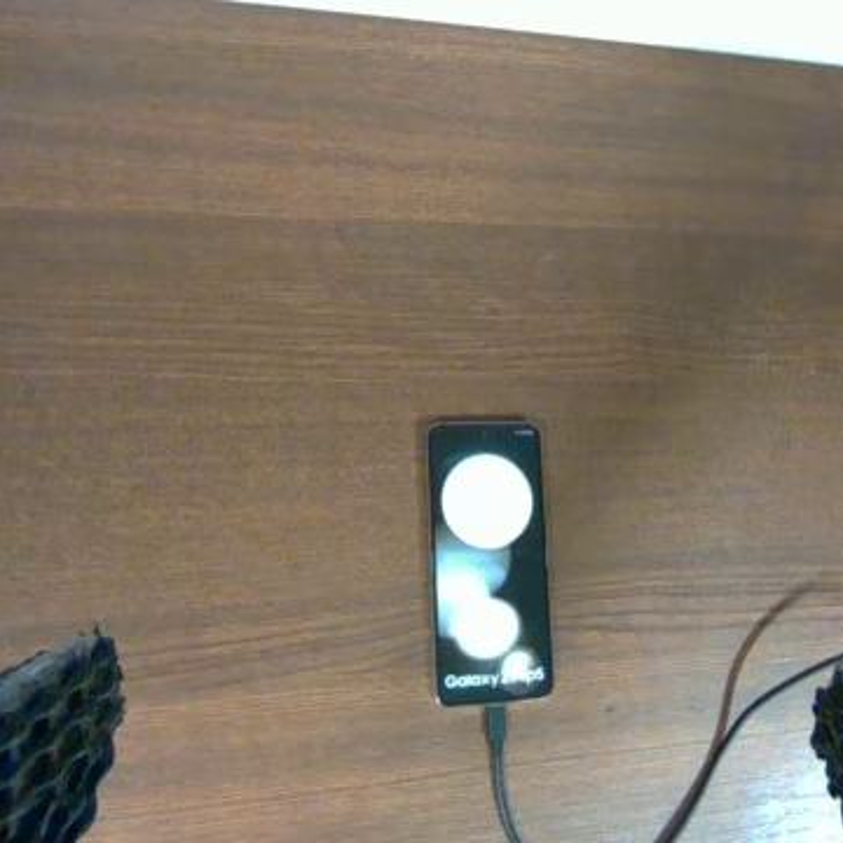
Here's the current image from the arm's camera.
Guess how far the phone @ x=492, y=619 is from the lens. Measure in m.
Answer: Approx. 0.450 m.
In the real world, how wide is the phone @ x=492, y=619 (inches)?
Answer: Approx. 2.7 in.
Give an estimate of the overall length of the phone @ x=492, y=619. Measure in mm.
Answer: Approx. 165 mm.
